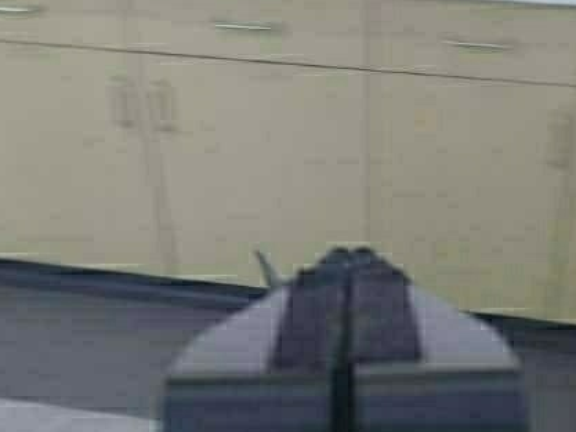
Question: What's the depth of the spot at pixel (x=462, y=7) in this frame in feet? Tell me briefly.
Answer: Maybe 5 feet.

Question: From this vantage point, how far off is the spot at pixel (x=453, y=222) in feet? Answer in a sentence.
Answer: That's 5 feet.

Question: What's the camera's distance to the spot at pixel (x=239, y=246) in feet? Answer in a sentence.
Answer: It's roughly 6 feet from the lens.

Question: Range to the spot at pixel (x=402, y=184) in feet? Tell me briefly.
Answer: Roughly 5 feet.

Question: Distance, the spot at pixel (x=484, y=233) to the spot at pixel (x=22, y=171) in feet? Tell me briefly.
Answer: Somewhere around 3 feet.

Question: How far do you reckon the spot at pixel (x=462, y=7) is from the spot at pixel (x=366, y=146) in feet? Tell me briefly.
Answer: Close to 1 foot.

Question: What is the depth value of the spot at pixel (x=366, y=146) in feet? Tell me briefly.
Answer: About 5 feet from the camera.

